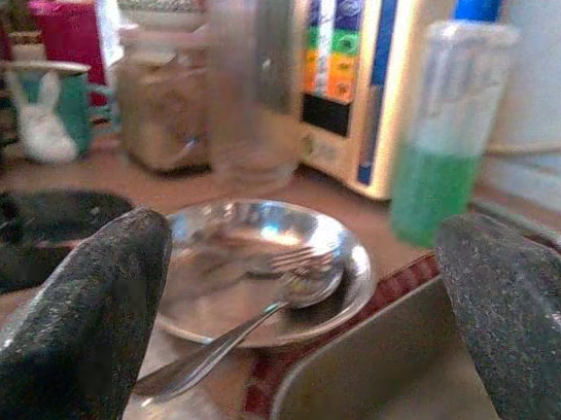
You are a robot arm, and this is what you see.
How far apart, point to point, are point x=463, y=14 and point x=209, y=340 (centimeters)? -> ~28cm.
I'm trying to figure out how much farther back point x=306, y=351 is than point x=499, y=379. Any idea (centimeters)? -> ~18cm.
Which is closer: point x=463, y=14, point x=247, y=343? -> Point x=247, y=343.
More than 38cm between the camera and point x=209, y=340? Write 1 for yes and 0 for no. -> 0
